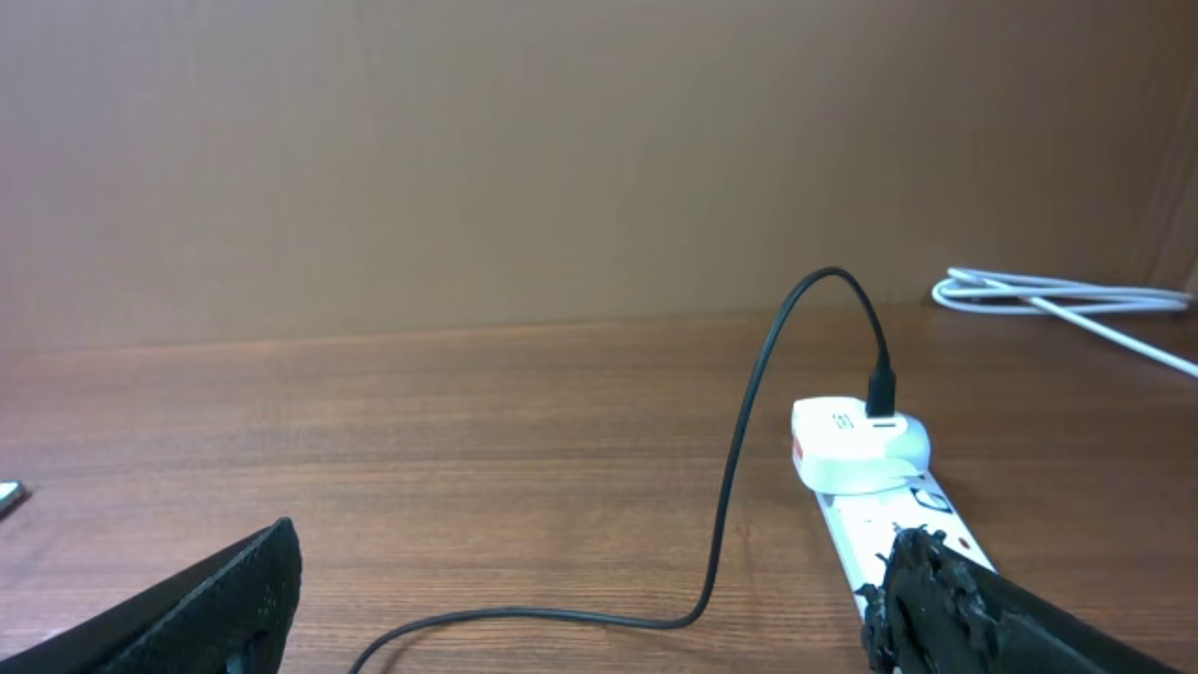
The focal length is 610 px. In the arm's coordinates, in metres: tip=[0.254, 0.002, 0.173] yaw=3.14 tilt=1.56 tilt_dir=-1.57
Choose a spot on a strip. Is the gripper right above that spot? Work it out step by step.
Strip: pixel (882, 502)
Spot straight below the gripper: below the picture
Offset right in the picture ≈ 0.143 m
Offset up in the picture ≈ 0.183 m
Picture right, in the arm's axes = (cos(yaw), sin(yaw)) = (cos(3.14), sin(3.14)) = (-1.000, 0.002)
Picture up, in the arm's axes = (-sin(yaw), cos(yaw)) = (-0.002, -1.000)
Move = offset right · picture right + offset up · picture up = 0.143 · (-1.000, 0.002) + 0.183 · (-0.002, -1.000) = (-0.143, -0.183) m
New position = tip + move = (0.254, 0.002) + (-0.143, -0.183) = (0.111, -0.181) m
Distance to move = √((-0.143)² + (-0.183)²) = 0.232 m
Lined up (within 0.02 m)? 0.232 ≥ 0.02, so no
